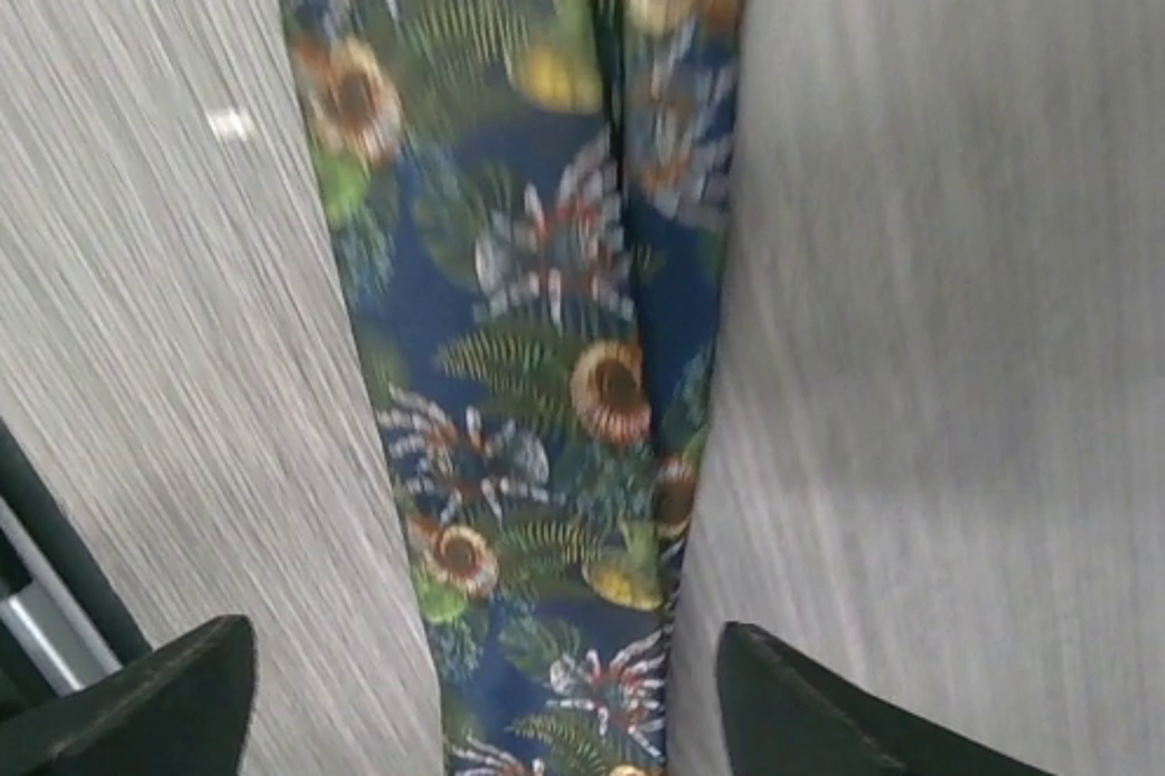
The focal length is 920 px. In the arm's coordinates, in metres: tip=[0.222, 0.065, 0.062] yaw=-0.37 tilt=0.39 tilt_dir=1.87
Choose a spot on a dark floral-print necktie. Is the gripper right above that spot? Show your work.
Dark floral-print necktie: at (523, 123)
Going straight down, the gripper lands at: (536, 505)
Offset right in the image ≈ -0.006 m
Offset up in the image ≈ 0.070 m
Image right, in the arm's axes = (cos(yaw), sin(yaw)) = (cos(-0.37), sin(-0.37)) = (0.932, -0.362)
Image up, in the arm's axes = (-sin(yaw), cos(yaw)) = (0.362, 0.932)
Move = offset right × image right + offset up × image up = -0.006 × (0.932, -0.362) + 0.070 × (0.362, 0.932) = (0.020, 0.067) m
Goal = tip + move = (0.222, 0.065) + (0.020, 0.067) = (0.242, 0.132) m
Distance to move = √(0.020² + 0.067²) = 0.070 m
Lined up (within 0.02 m)? 0.070 ≥ 0.02, so no
